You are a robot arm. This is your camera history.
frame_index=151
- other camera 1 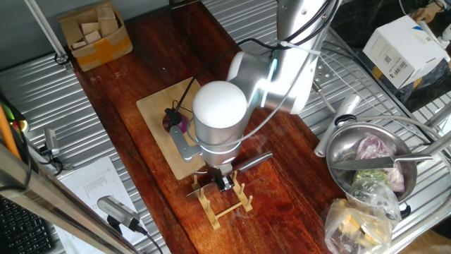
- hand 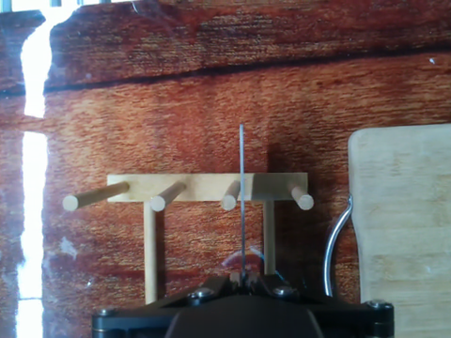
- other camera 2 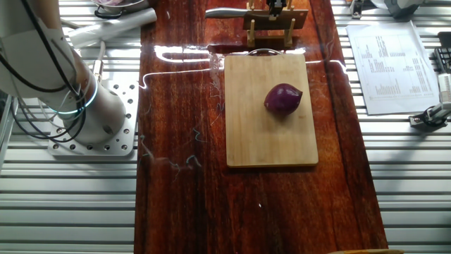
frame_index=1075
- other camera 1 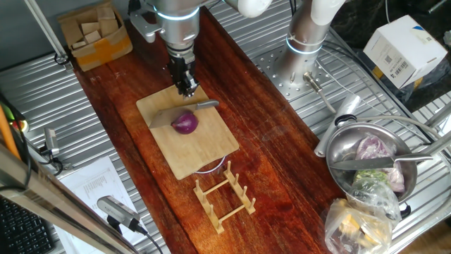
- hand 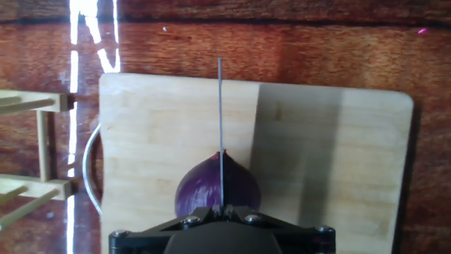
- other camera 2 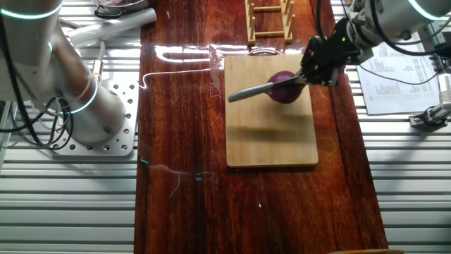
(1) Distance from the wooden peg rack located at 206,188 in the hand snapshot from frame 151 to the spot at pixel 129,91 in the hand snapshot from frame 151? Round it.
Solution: They're about 10 centimetres apart.
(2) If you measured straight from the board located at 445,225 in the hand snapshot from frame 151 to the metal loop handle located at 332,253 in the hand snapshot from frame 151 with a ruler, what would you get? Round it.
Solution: roughly 9 centimetres
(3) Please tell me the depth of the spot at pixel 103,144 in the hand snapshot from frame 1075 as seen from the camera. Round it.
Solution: The depth is 37 centimetres.
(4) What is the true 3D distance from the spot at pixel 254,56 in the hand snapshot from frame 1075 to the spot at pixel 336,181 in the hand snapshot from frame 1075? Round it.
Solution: Just about 16 centimetres.
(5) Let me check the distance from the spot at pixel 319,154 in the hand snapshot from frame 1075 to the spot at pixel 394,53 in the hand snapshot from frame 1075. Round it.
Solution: Straight line: 13 centimetres.
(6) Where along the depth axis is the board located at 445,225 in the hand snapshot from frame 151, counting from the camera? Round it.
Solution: Depth: 32 centimetres.
